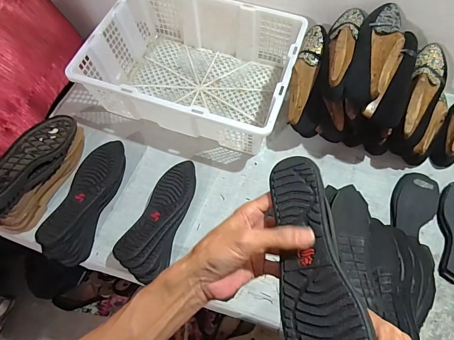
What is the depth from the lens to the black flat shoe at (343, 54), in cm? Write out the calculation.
Edge pixels: (354, 7), (326, 97)
Real span across the line of sight ≈ 20.1 cm
Span in pixels = √((354 - 326)² + (97 - 7)²) = 94 px
Focal length ≈ 340 px
Distance from the camera = focal length × real span / span in pixels = 340 × 20.1 / 94 = 72.7 cm
